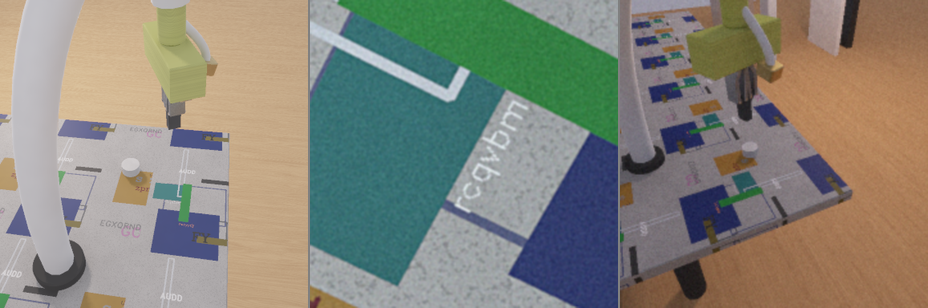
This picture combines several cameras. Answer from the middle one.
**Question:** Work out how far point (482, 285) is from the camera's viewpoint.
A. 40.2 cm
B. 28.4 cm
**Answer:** B. 28.4 cm

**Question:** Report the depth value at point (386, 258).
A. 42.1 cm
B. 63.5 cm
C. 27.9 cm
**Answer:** C. 27.9 cm

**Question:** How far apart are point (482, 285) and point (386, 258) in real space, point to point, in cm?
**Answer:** 2.7 cm

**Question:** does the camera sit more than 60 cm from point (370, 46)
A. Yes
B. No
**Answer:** B. No

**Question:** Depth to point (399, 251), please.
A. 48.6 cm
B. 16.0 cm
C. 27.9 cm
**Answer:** C. 27.9 cm

